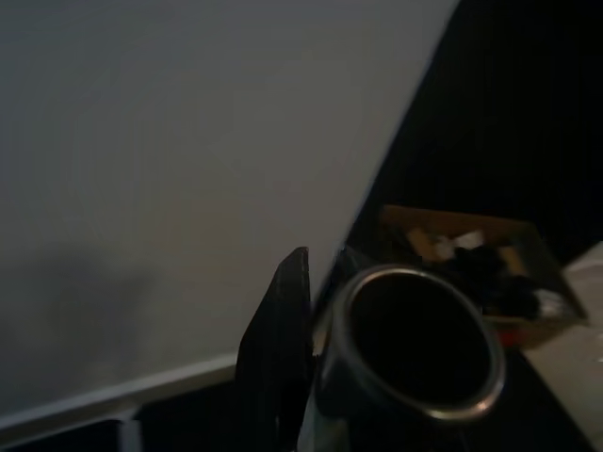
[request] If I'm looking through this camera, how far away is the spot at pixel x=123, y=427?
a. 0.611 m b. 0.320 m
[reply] a. 0.611 m
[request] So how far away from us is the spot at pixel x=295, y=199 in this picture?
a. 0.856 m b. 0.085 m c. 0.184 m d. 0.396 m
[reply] d. 0.396 m
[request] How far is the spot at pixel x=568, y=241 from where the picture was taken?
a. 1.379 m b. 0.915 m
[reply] b. 0.915 m
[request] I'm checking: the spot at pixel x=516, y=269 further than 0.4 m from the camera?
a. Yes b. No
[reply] a. Yes
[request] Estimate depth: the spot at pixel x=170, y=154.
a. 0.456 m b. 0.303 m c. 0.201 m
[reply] b. 0.303 m
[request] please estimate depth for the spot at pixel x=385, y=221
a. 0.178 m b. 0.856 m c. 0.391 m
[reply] b. 0.856 m
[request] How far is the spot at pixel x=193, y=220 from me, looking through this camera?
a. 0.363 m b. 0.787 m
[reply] a. 0.363 m
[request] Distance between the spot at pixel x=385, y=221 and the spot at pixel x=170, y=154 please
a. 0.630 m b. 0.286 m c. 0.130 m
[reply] a. 0.630 m
